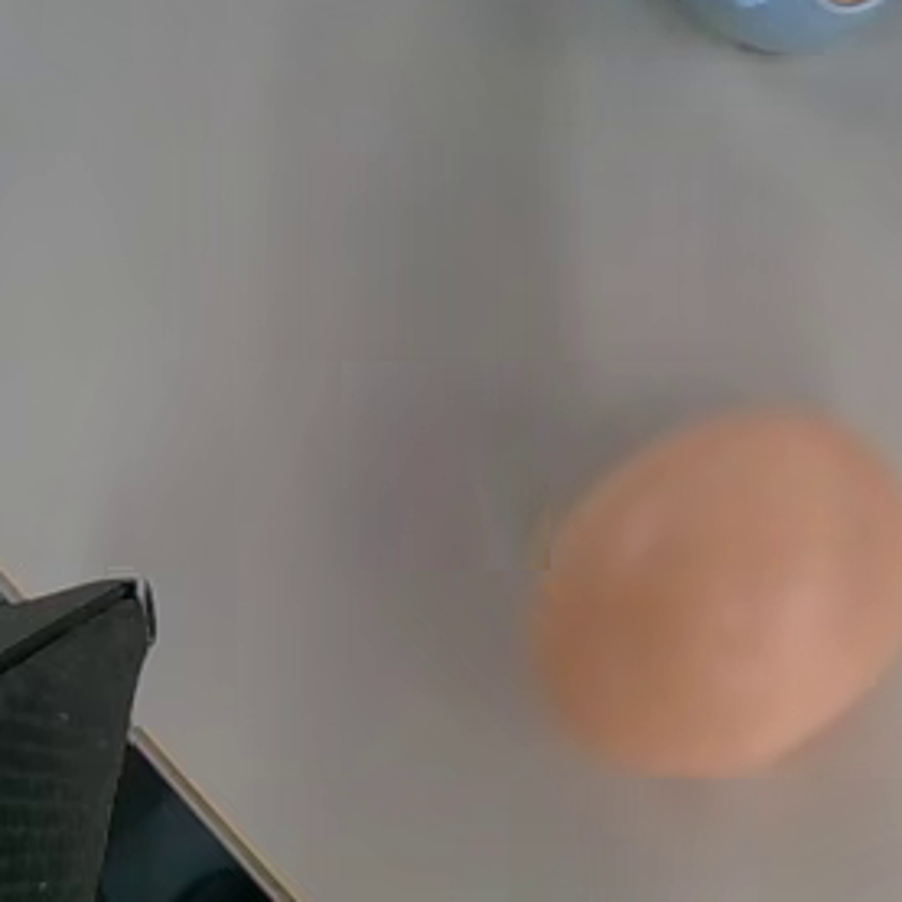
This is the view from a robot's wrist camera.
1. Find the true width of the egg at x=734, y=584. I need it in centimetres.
5.4 cm.
